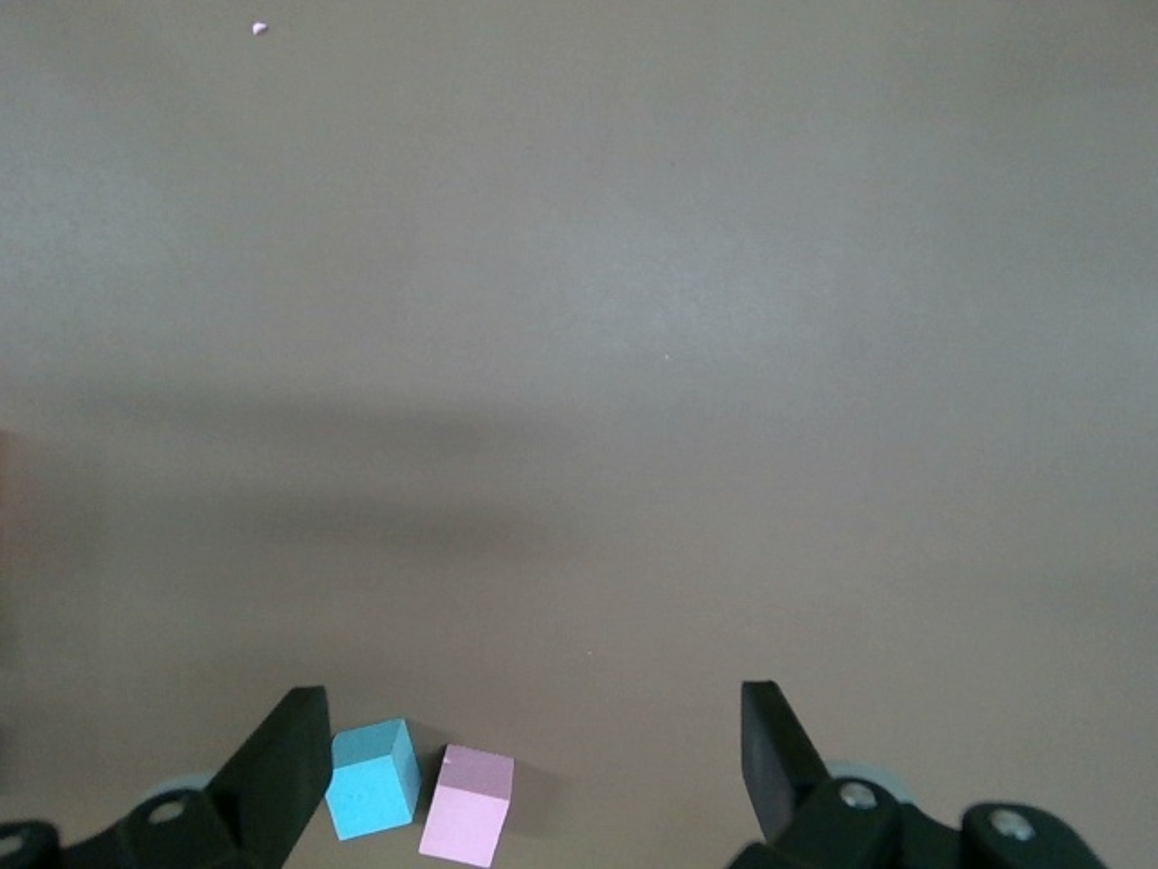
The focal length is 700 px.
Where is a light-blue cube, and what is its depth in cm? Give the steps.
Location: (371, 797)
Edges: (359, 727), (383, 830)
Size in the image = √((383 − 359)² + (830 − 727)²) = 106 px
True size ≈ 8.1 cm
Distance from the camera = focal length × true size ÷ size in the image = 700 × 8.1 ÷ 106 = 53.5 cm
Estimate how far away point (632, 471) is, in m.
0.574
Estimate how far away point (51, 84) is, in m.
0.516
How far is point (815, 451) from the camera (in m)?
0.579
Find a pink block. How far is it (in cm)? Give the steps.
Location: (473, 795)
Edges: (435, 798), (505, 815)
Size in the image = √((505 − 435)² + (815 − 798)²) = 72 px
True size ≈ 5.8 cm
Distance from the camera = focal length × true size ÷ size in the image = 700 × 5.8 ÷ 72 = 56.4 cm
